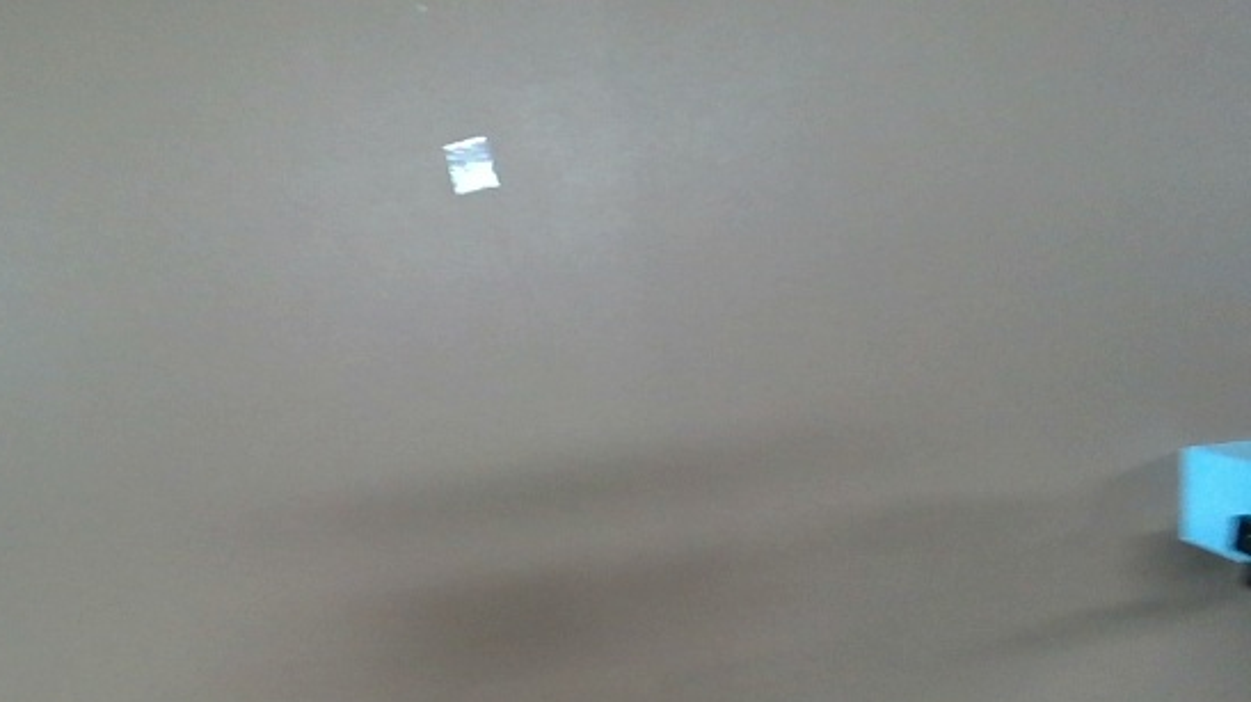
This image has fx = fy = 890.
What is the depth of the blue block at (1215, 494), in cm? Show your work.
Actual size ≈ 6.6 cm
Edge pixels: (1215, 447), (1215, 552)
Size in the image = 552 - 447 = 105 px
Distance from the camera = focal length × actual size / size in the image = 890 × 6.6 / 105 = 55.9 cm
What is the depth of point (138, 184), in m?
0.530
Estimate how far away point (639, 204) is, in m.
0.522
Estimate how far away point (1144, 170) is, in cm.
50.9
